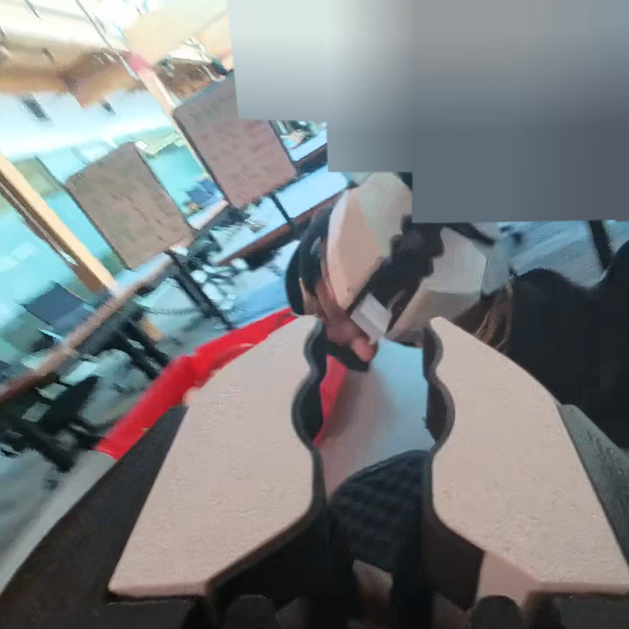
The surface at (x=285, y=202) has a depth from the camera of 233.9 cm.
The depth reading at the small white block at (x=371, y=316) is 14.9 cm.
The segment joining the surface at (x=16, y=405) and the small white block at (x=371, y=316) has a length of 293.6 cm.
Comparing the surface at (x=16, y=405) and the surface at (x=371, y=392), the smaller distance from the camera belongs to the surface at (x=371, y=392).
